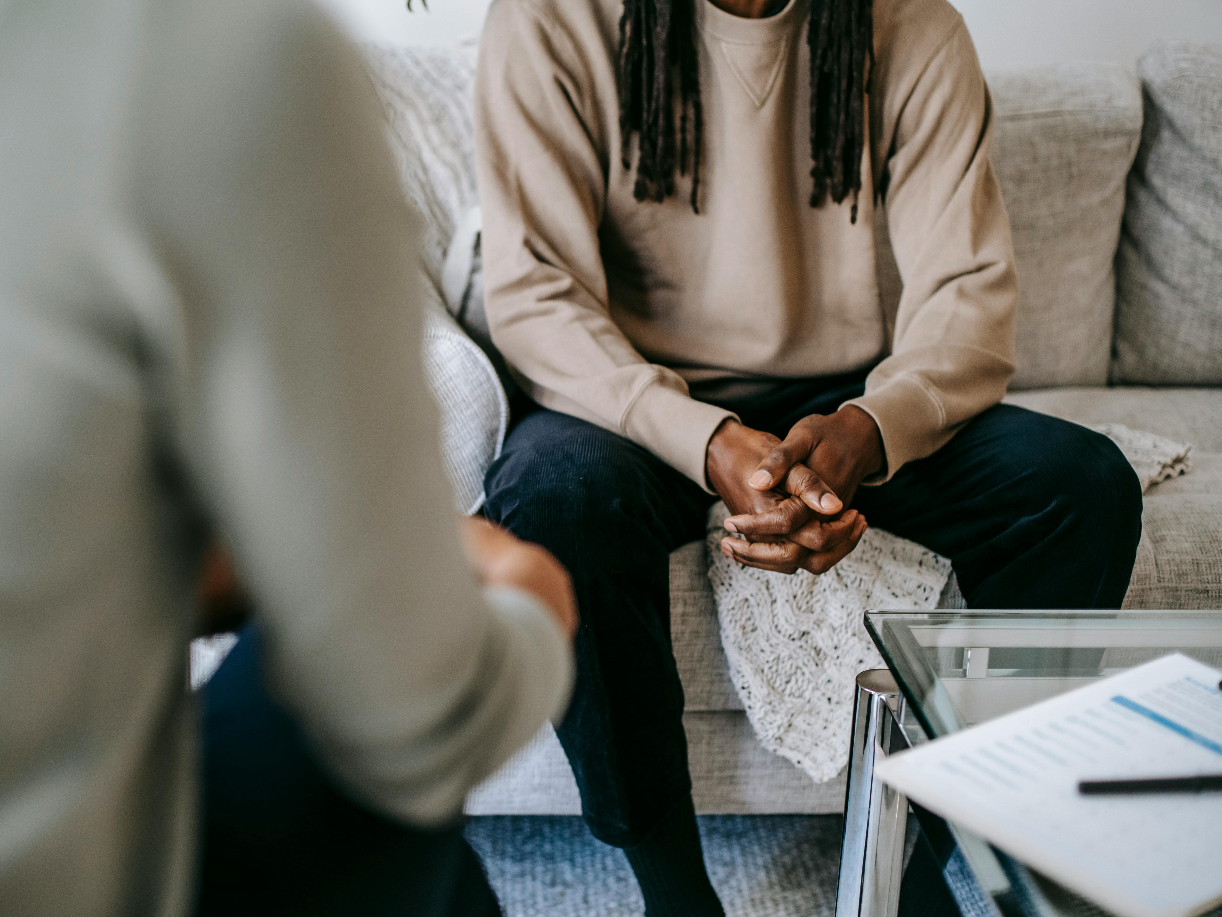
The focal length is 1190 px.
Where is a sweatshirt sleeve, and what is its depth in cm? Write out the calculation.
Position in the image: (943, 261)
Edges: (926, 455), (960, 20)
Span in the image = sqrt((960 - 926)**2 + (455 - 20)**2) = 436 px
True span ~ 47.3 cm
Distance = focal length * true span / span in the image = 1190 * 47.3 / 436 = 129.1 cm
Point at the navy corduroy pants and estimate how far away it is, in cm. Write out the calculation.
Position in the image: (643, 513)
Edges: (581, 609), (1133, 473)
Span in the image = sqrt((1133 - 581)**2 + (609 - 473)**2) = 569 px
True span ~ 53.3 cm
Distance = focal length * true span / span in the image = 1190 * 53.3 / 569 = 111.5 cm
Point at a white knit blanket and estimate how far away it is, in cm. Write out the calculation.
Position in the image: (826, 627)
Edges: (733, 686), (1160, 437)
Span in the image = sqrt((1160 - 733)**2 + (686 - 437)**2) = 494 px
True span ~ 47.4 cm
Distance = focal length * true span / span in the image = 1190 * 47.4 / 494 = 114.2 cm
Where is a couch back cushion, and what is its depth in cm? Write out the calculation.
Position in the image: (1059, 211)
Edges: (1045, 386), (1070, 65)
Span in the image = sqrt((1070 - 1045)**2 + (386 - 65)**2) = 322 px
True span ~ 42.0 cm
Distance = focal length * true span / span in the image = 1190 * 42.0 / 322 = 155.2 cm
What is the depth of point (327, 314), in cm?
51.5
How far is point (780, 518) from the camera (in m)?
1.062
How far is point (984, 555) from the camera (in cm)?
114.1
